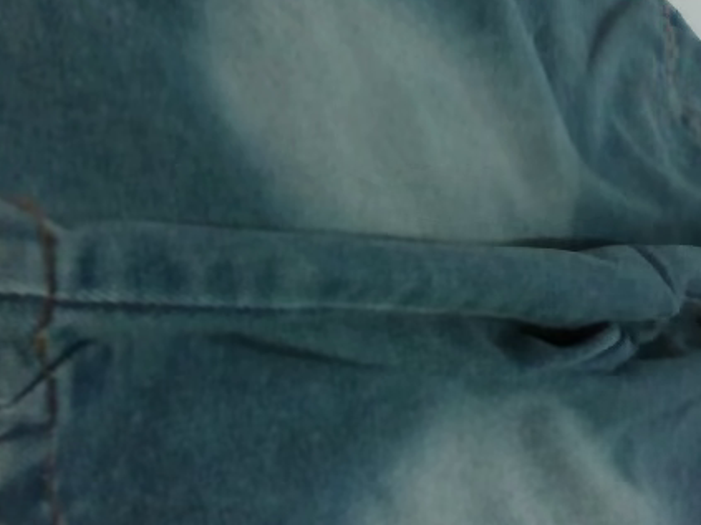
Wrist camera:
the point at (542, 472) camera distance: 317 millimetres
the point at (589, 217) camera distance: 386 millimetres
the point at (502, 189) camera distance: 348 millimetres
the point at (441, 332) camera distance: 262 millimetres
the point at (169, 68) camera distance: 236 millimetres
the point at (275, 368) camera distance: 238 millimetres
